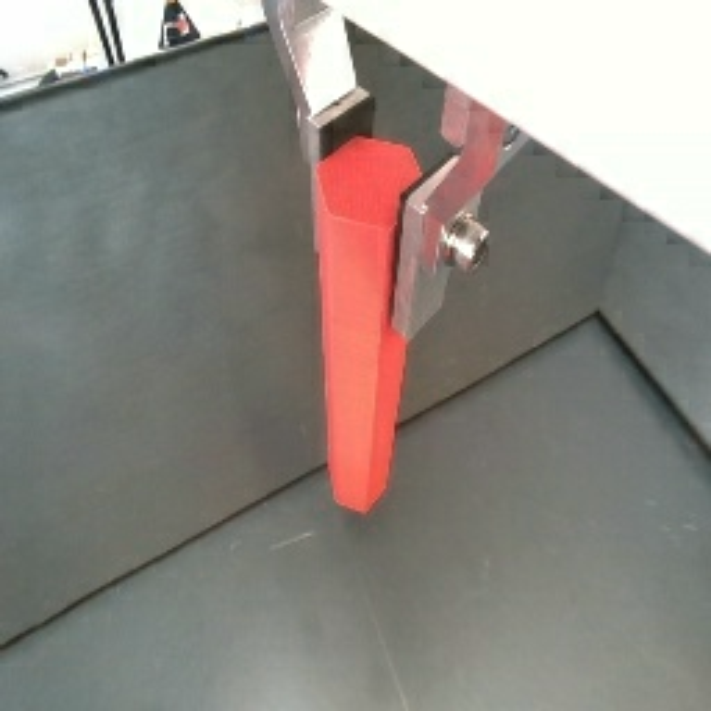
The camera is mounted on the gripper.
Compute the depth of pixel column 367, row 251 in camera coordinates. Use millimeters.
136

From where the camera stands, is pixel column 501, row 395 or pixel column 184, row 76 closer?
pixel column 184, row 76

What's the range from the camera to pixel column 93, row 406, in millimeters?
252

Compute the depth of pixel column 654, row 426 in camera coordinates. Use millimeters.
318

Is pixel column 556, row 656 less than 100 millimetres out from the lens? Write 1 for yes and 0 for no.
0

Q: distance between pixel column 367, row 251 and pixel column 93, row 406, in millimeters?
199

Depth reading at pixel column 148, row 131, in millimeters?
244

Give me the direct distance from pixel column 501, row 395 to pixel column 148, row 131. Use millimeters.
274

